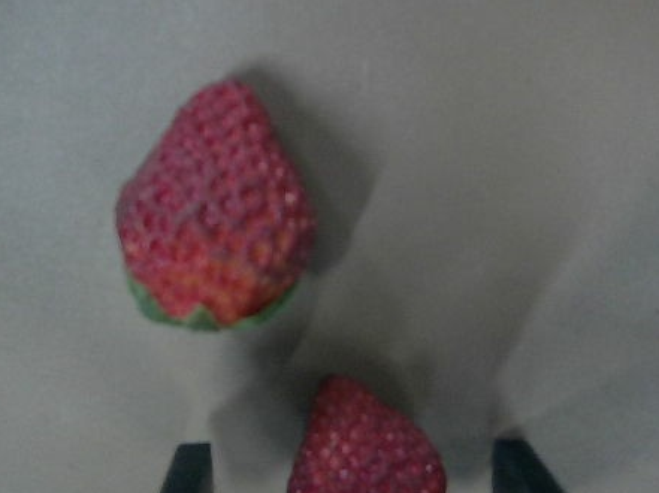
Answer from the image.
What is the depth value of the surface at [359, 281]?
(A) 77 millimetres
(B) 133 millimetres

B

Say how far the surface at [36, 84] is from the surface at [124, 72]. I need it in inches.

0.6 inches

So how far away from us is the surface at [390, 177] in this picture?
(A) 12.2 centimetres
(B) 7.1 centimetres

A

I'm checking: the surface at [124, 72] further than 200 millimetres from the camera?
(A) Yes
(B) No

B

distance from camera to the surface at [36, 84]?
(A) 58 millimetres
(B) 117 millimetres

B

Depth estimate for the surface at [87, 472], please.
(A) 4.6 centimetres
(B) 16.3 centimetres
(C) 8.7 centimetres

B

